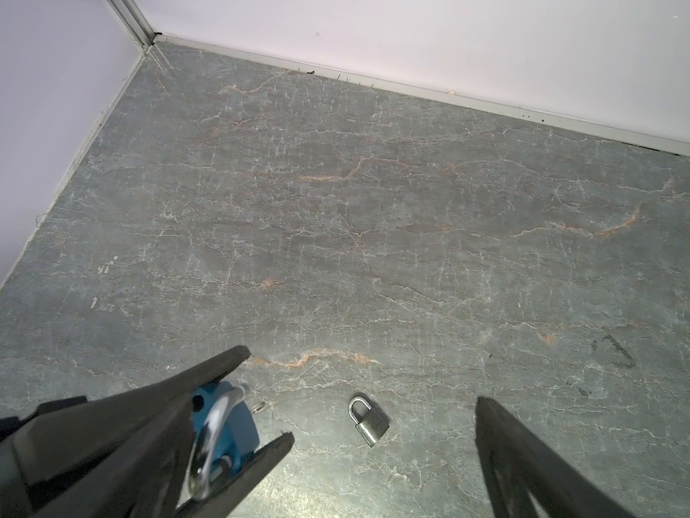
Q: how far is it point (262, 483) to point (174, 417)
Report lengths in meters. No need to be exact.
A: 0.35m
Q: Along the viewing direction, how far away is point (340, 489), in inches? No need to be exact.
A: 14in
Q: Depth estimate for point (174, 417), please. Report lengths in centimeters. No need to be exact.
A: 9cm
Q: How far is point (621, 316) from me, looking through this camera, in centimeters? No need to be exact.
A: 39cm
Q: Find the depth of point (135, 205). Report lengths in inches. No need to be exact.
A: 19in
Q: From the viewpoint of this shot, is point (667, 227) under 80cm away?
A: Yes
